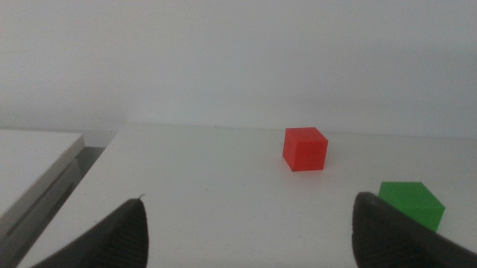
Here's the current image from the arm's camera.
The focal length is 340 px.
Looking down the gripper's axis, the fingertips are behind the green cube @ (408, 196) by 9.6 in.
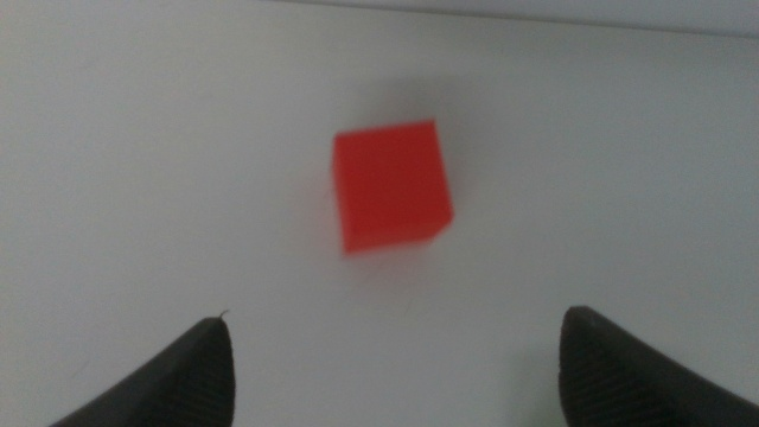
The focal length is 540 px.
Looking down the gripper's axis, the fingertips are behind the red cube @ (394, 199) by 5.3 in.
